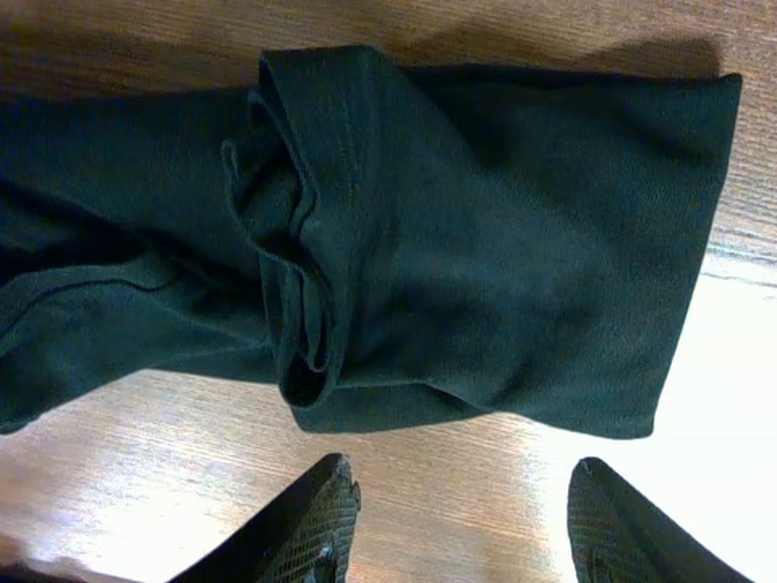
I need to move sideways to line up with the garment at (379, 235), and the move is 3.2cm to the left.
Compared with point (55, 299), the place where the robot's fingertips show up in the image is lower.
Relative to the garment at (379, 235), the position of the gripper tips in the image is lower.
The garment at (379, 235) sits 20.7cm from the camera.
